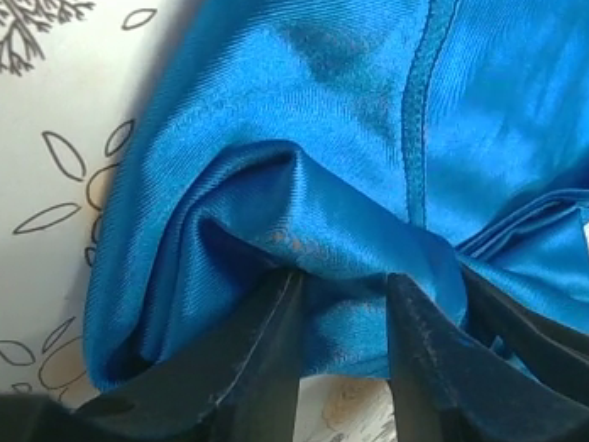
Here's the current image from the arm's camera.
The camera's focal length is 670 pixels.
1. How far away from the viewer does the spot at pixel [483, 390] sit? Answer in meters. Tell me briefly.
From where the picture was taken, the spot at pixel [483, 390] is about 0.080 meters away.
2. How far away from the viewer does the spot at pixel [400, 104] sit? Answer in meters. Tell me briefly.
From where the picture was taken, the spot at pixel [400, 104] is about 0.157 meters away.
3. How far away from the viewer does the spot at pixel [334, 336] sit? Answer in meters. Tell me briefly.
From where the picture was taken, the spot at pixel [334, 336] is about 0.162 meters away.
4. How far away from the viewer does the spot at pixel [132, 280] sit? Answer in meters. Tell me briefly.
From where the picture was taken, the spot at pixel [132, 280] is about 0.121 meters away.
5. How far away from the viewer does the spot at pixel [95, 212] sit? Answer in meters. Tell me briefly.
From where the picture was taken, the spot at pixel [95, 212] is about 0.113 meters away.
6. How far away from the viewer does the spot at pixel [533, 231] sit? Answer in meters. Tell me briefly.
From where the picture was taken, the spot at pixel [533, 231] is about 0.252 meters away.
